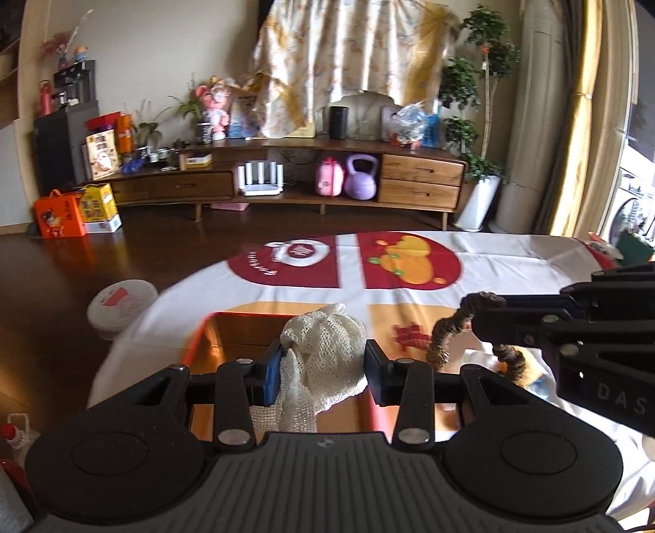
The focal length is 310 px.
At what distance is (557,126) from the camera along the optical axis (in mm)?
1333

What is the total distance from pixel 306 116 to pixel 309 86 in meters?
0.19

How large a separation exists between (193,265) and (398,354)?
1.31 meters

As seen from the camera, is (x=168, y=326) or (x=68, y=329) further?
(x=68, y=329)

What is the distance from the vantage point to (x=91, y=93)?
1.47 metres

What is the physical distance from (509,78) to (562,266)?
1630mm

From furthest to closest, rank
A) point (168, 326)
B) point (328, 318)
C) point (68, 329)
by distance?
point (68, 329), point (168, 326), point (328, 318)

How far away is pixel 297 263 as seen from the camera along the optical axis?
558 millimetres

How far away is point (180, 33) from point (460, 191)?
2108 millimetres

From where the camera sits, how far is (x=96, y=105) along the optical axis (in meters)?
1.54

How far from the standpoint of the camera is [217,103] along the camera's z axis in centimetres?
163.3

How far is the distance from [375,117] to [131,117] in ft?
5.67

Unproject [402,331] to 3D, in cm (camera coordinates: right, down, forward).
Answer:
(11.1, 8.2, 42.3)

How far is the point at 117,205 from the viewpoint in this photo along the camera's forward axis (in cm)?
171.8

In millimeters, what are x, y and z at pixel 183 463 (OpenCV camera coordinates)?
(-28, 38, 48)

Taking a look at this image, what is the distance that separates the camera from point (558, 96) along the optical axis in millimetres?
1230

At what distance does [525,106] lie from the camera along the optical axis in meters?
1.42

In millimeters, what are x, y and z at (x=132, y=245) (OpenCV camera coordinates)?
(-1151, -169, 1582)

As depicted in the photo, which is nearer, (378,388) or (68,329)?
(378,388)

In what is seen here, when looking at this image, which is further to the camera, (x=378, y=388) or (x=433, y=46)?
(x=433, y=46)

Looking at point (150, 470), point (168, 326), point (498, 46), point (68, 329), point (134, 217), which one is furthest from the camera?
point (134, 217)

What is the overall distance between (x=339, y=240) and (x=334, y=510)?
2.005ft

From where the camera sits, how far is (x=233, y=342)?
370 millimetres
